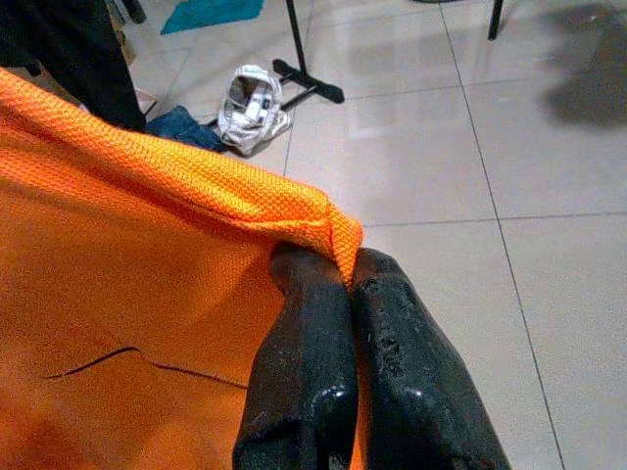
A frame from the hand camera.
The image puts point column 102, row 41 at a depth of 94 cm.
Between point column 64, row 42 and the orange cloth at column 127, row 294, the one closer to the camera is the orange cloth at column 127, row 294.
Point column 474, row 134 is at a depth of 101 cm.
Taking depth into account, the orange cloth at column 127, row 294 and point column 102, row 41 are 104 cm apart.
